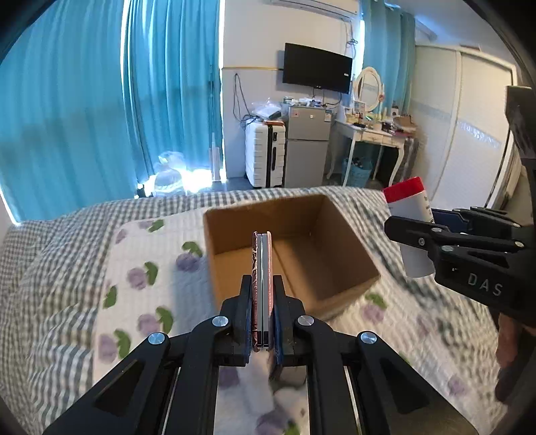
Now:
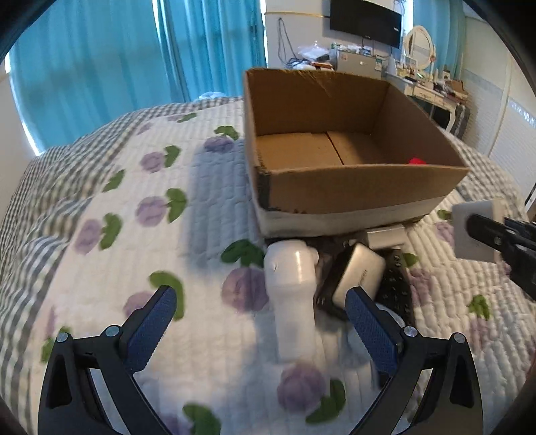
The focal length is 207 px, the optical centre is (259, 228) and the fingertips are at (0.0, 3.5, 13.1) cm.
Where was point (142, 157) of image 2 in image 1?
[127, 273]
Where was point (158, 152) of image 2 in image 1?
[140, 268]
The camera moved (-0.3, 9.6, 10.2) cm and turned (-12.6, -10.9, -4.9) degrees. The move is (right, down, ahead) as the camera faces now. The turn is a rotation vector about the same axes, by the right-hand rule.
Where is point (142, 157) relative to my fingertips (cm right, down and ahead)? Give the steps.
Match in image 1: (127, 273)
Lens distortion: too large to triangulate
Estimated depth: about 26.5 cm
Right of the camera: about -17.8 cm
Down from the camera: about -10.8 cm
Offset = (right, down, depth) - fingertips = (-17.8, -10.8, 26.5) - (0.0, 3.5, 13.1) = (-17.8, -14.3, 13.4) cm
If I closed now, would that point be between the fingertips? no
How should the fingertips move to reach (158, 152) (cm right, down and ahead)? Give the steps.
Match in image 1: (140, 268)
Lens distortion: too large to triangulate
Estimated depth: about 27.4 cm
Right of the camera: about -15.4 cm
Down from the camera: about -11.7 cm
Offset = (right, down, depth) - fingertips = (-15.4, -11.7, 27.4) - (0.0, 3.5, 13.1) = (-15.4, -15.2, 14.3) cm
If I closed now, would that point be between the fingertips? no
